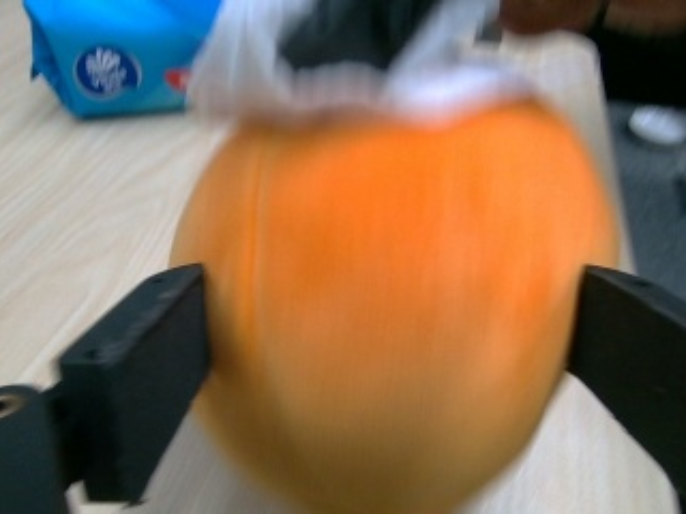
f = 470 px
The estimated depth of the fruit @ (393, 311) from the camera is 7.5 centimetres.
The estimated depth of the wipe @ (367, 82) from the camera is 9.0 centimetres.
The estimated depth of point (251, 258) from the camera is 8.4 centimetres.
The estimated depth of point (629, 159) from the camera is 135.6 centimetres.
